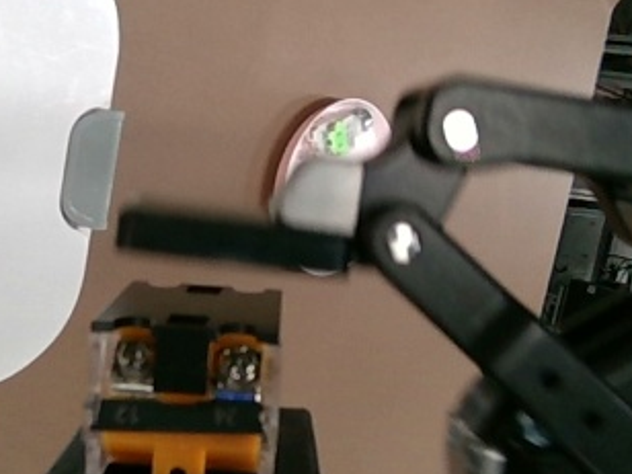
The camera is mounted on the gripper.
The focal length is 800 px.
point (132,243) depth (from camera)	15.2 centimeters
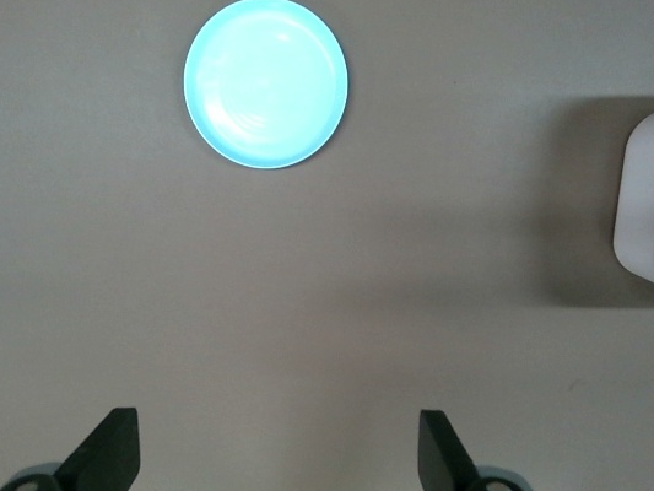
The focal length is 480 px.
point (352,111) depth (from camera)	56.6 centimeters
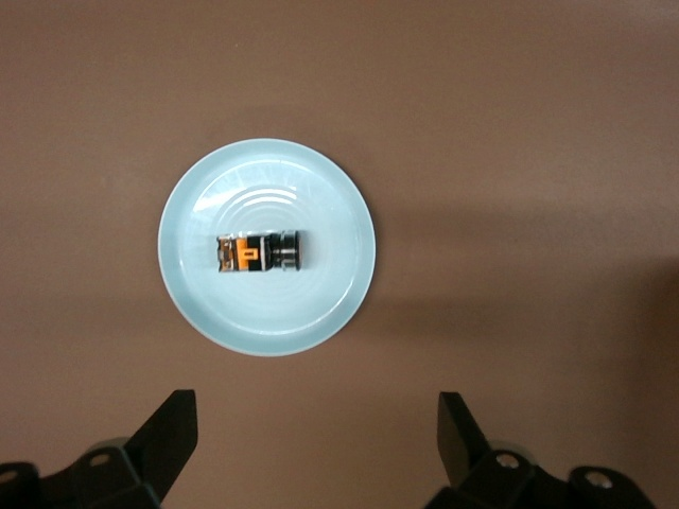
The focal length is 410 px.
point (323,486) depth (from camera)	39.6 centimeters
